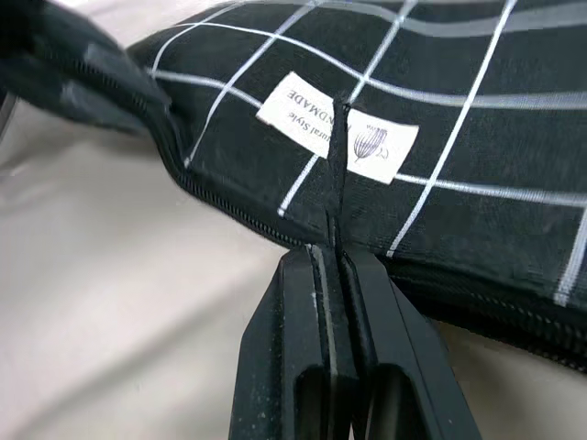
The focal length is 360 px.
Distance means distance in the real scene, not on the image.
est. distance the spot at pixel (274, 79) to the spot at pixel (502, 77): 81 millimetres
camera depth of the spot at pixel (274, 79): 144 millimetres
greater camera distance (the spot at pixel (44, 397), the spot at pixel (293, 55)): the spot at pixel (293, 55)
